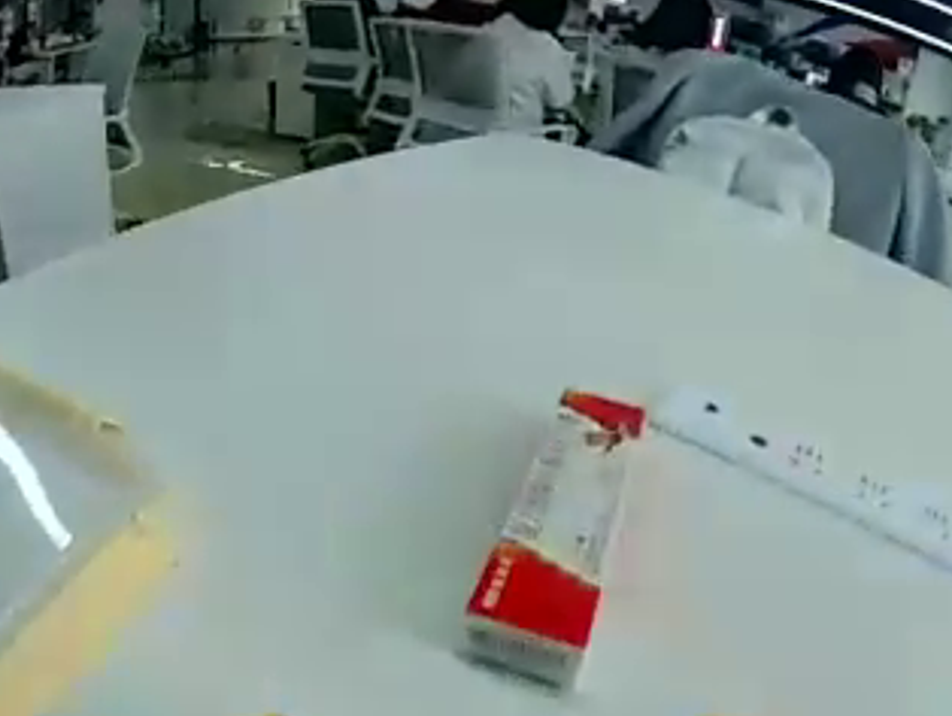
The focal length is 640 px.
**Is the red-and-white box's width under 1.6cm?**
no

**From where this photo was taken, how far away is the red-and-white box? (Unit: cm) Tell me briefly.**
The camera is separated from the red-and-white box by 19.5cm.

